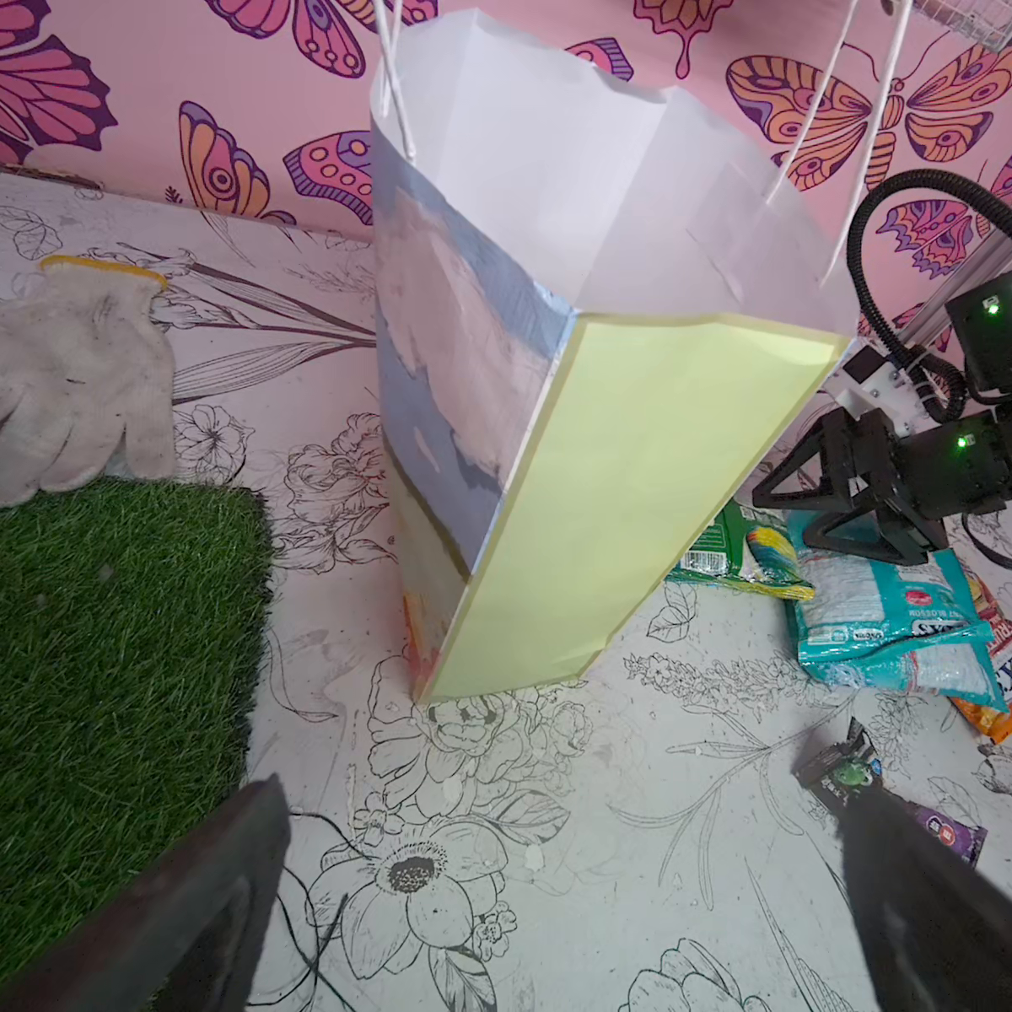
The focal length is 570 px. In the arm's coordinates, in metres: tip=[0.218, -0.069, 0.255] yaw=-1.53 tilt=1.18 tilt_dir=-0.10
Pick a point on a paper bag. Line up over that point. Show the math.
Paper bag: pixel (597, 439)
Going straight down, the gripper lands at: (388, 939)
Error right in the picture ≈ 0.028 m
Error up in the picture ≈ 0.123 m
Picture right, in the arm's axes = (cos(yaw), sin(yaw)) = (cos(-1.53), sin(-1.53)) = (0.041, -0.999)
Picture up, in the arm's axes = (-sin(yaw), cos(yaw)) = (0.999, 0.041)
Move = error right * picture right + error up * picture up = 0.028 * (0.041, -0.999) + 0.123 * (0.999, 0.041) = (0.124, -0.023) m
New position = tip + move = (0.218, -0.069) + (0.124, -0.023) = (0.342, -0.092) m
Distance to move = sqrt(0.124^2 + (-0.023)^2) = 0.126 m
Lined up to begin with (within 0.02 m)? 0.126 >= 0.02, so no
